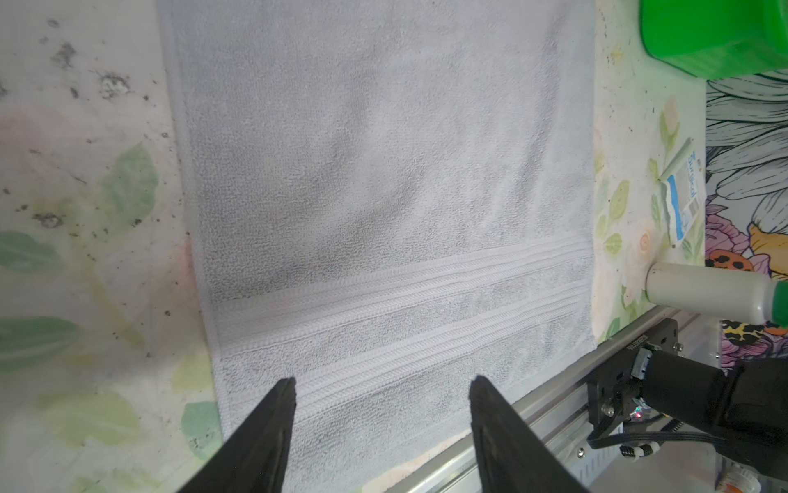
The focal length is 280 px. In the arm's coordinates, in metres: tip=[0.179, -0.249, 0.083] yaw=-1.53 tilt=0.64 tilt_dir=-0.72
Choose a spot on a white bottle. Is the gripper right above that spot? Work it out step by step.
White bottle: pixel (708, 295)
Where the gripper would land: (323, 329)
Error right in the image ~ 0.407 m
Error up in the image ~ -0.015 m (measured in the arm's xy plane; from this camera angle, the point appears above the landing spot)
Image right, in the arm's axes = (cos(yaw), sin(yaw)) = (cos(-1.53), sin(-1.53)) = (0.041, -0.999)
Image up, in the arm's axes = (-sin(yaw), cos(yaw)) = (0.999, 0.041)
Move = error right * image right + error up * image up = 0.407 * (0.041, -0.999) + (-0.015) * (0.999, 0.041) = (0.002, -0.407) m
New position = tip + move = (0.179, -0.249) + (0.002, -0.407) = (0.181, -0.656) m
Length of the move = sqrt(0.002**2 + (-0.407)**2) = 0.407 m
Lined up (within 0.02 m)? 0.407 >= 0.02, so no
